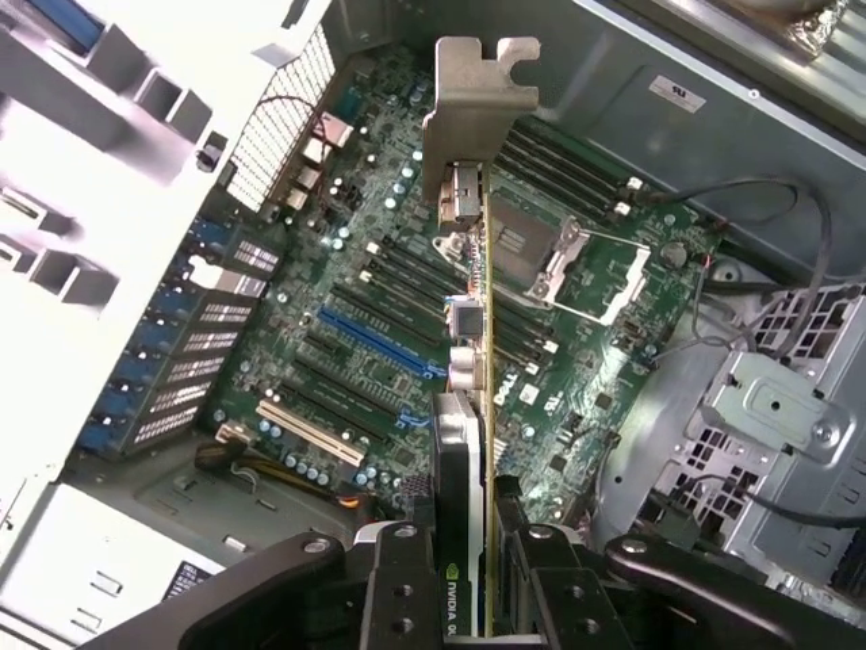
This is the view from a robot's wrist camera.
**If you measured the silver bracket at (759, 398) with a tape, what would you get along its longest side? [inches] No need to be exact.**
Roughly 4 inches.

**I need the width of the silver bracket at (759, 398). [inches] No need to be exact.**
Roughly 2 inches.

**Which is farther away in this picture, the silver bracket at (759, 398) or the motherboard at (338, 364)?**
The motherboard.

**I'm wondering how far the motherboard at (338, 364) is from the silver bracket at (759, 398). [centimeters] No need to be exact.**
Roughly 28 centimeters.

